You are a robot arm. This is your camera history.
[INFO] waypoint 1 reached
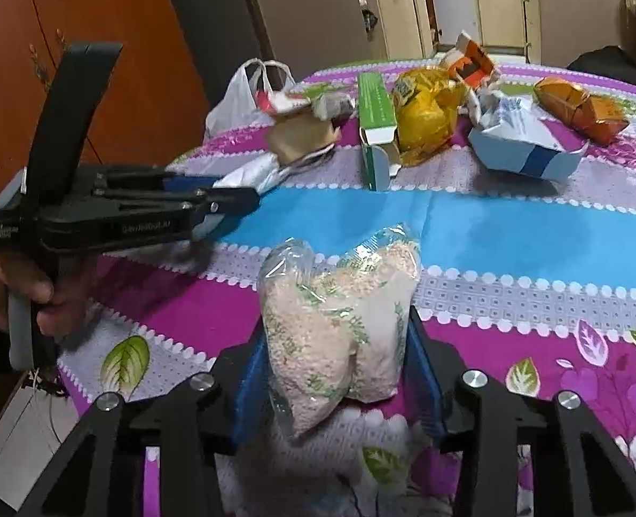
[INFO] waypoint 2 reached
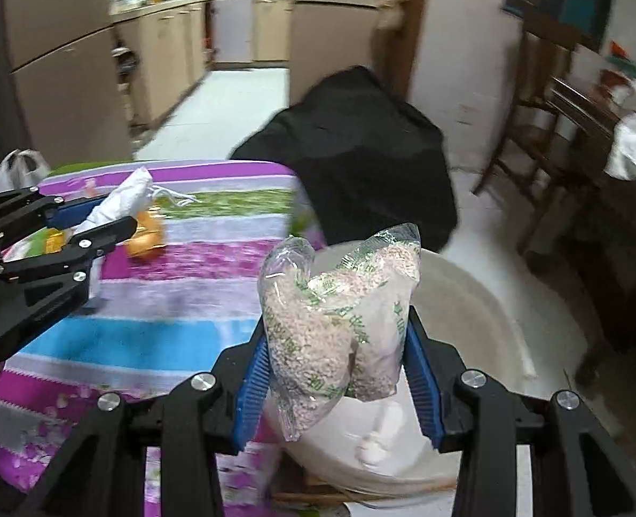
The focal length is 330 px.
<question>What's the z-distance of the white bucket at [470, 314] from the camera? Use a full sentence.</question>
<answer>Along the camera's viewing axis, the white bucket at [470, 314] is 32.1 centimeters out.</answer>
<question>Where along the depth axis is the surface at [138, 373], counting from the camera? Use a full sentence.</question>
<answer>The photo places the surface at [138, 373] at a depth of 28.6 centimeters.</answer>
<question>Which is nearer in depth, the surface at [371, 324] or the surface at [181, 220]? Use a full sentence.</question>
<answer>In the comparison between the surface at [371, 324] and the surface at [181, 220], the closer to the camera is the surface at [371, 324].</answer>
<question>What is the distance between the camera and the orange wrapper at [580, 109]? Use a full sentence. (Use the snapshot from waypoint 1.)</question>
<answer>The estimated depth of the orange wrapper at [580, 109] from the camera is 17.5 centimeters.</answer>
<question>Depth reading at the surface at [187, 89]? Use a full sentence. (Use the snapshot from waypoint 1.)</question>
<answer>From where the picture was taken, the surface at [187, 89] is about 84.0 centimeters away.</answer>
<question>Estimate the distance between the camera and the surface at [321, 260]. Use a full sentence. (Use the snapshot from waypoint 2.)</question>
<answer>The camera's distance to the surface at [321, 260] comes out to 32.0 centimeters.</answer>
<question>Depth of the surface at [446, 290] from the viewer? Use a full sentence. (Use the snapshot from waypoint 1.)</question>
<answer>Along the camera's viewing axis, the surface at [446, 290] is 14.1 centimeters out.</answer>
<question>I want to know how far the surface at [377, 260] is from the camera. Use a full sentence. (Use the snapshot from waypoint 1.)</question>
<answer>The distance from the camera to the surface at [377, 260] is 12.3 centimeters.</answer>
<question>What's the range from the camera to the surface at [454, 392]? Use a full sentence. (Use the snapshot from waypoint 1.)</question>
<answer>The surface at [454, 392] is at a depth of 7.4 centimeters.</answer>
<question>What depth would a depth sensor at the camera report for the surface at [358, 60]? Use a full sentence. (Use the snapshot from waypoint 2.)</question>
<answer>From the lens, the surface at [358, 60] is about 139.7 centimeters away.</answer>
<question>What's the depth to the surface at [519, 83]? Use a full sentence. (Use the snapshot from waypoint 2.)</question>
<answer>The camera depth at the surface at [519, 83] is 97.7 centimeters.</answer>
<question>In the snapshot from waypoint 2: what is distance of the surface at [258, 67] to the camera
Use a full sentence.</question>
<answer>The surface at [258, 67] is at a depth of 268.3 centimeters.</answer>
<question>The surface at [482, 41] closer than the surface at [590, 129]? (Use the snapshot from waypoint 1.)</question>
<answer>No.</answer>
